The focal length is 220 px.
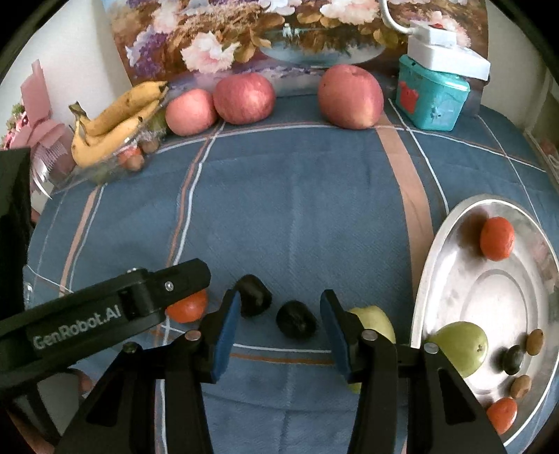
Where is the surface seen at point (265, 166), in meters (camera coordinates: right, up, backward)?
(-0.013, 0.070, -0.195)

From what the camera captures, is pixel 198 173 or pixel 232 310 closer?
pixel 232 310

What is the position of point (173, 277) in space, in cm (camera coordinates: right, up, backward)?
(-5.1, -1.8, -9.3)

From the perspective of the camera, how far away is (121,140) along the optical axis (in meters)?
0.200

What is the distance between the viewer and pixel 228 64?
215 millimetres

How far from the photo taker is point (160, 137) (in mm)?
244

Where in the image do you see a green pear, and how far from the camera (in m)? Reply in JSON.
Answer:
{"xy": [376, 320], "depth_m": 0.102}

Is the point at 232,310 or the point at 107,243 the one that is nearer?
the point at 232,310

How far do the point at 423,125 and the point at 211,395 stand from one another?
345mm

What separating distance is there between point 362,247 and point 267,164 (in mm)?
116

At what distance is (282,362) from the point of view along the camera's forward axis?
12.5 centimetres

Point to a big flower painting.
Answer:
[279, 31]

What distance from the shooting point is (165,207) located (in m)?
0.198

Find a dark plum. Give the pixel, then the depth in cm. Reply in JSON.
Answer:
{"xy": [296, 320], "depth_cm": 12.0}

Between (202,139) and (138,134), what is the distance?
0.086 meters

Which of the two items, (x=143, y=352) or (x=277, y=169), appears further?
(x=277, y=169)

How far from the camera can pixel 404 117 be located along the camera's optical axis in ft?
0.685

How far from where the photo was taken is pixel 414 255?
0.448 ft

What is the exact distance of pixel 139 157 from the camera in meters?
0.230

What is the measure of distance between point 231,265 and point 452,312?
176 millimetres
